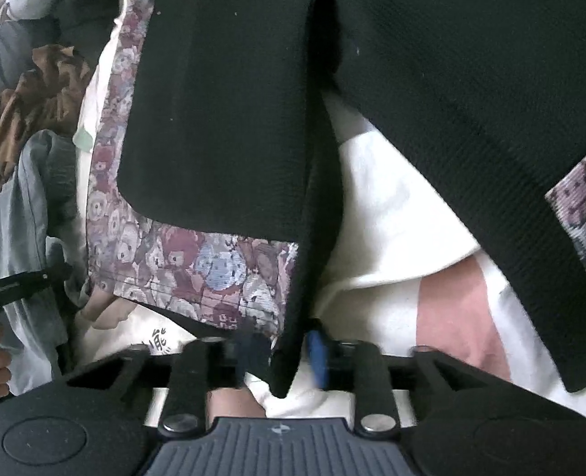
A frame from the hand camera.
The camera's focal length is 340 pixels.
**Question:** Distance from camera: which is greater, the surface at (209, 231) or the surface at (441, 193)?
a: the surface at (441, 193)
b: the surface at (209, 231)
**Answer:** b

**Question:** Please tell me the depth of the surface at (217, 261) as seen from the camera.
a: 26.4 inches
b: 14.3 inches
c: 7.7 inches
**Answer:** c

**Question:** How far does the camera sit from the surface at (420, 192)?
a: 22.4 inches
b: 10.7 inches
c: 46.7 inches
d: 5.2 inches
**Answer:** d

